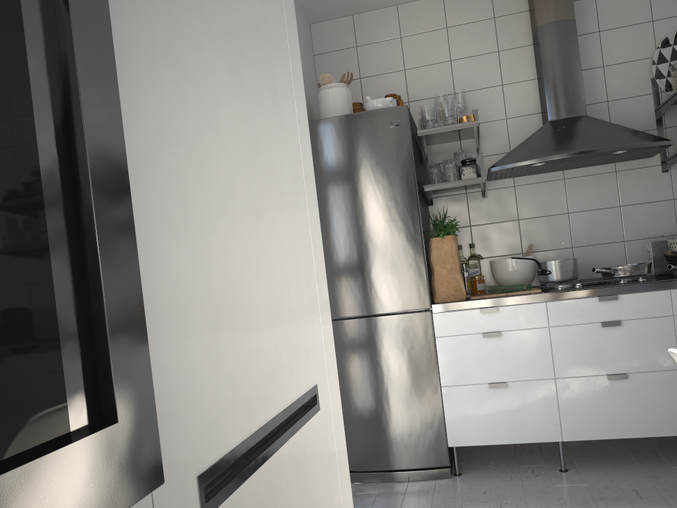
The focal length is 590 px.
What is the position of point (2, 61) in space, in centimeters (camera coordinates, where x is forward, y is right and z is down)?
(39, -22, -14)

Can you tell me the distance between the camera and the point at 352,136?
2839 mm

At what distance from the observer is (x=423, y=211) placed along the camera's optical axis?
3016mm

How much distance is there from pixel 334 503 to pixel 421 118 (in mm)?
2514

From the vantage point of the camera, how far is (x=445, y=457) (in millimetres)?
2797

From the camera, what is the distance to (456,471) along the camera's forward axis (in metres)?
2.83

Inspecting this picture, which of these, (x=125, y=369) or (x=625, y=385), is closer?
(x=125, y=369)

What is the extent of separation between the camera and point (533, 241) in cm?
331

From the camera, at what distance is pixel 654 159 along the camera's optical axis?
3160mm

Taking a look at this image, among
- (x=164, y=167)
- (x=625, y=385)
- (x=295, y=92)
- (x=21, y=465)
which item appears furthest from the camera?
(x=625, y=385)

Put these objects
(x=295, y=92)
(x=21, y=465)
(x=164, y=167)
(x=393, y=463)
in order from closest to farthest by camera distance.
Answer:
(x=21, y=465) < (x=164, y=167) < (x=295, y=92) < (x=393, y=463)

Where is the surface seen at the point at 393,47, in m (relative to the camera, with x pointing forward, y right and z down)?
(3.46, 0.32, -1.36)

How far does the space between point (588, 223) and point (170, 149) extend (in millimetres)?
3069

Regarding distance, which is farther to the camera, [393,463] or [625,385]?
[393,463]

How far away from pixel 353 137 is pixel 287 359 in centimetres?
212

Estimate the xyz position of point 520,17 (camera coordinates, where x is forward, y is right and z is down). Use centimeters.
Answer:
(330, 102, -146)

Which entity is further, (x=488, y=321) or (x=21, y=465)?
(x=488, y=321)

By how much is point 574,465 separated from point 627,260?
1.17 meters

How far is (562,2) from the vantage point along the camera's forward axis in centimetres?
304

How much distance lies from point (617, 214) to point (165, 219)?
3144 mm

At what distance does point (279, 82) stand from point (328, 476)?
69cm

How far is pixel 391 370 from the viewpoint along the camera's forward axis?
2824 mm

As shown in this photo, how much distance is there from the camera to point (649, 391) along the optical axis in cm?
259
